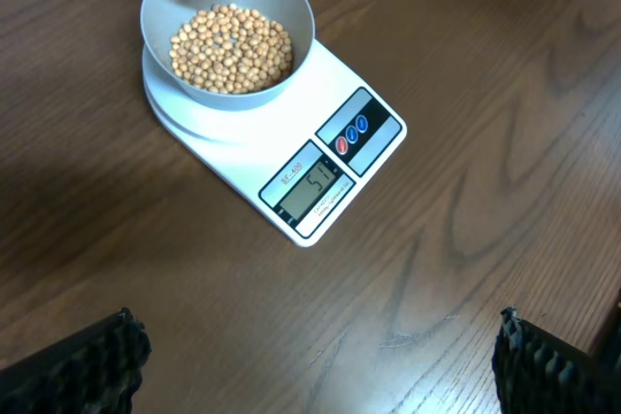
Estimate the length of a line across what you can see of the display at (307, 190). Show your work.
True size ~ 5.0 cm
Edges: (288, 212), (327, 169)
Size in pixels = sqrt((327 - 288)**2 + (212 - 169)**2) = 58 px
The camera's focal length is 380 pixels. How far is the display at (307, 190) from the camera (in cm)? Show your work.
Distance = focal length * true size / size in pixels = 380 * 5.0 / 58 = 32.8 cm
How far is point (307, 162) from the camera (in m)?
0.314
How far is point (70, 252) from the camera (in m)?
0.285
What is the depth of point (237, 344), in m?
0.291
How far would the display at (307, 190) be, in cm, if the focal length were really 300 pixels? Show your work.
Distance = focal length * true size / size in pixels = 300 * 5.0 / 58 = 25.9 cm
